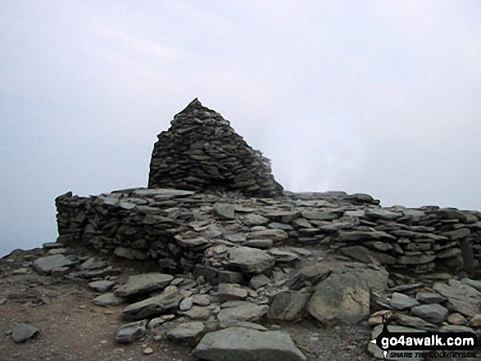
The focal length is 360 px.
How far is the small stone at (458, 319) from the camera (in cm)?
557.0
